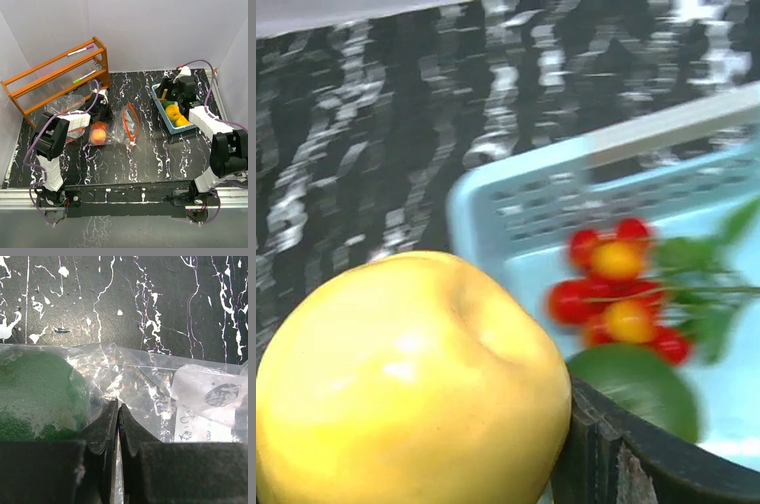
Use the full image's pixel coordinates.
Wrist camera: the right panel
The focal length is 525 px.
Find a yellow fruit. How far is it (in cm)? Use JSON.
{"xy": [411, 399], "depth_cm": 9.4}
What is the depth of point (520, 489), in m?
0.104
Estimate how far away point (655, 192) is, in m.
0.278
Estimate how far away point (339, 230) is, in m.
0.379
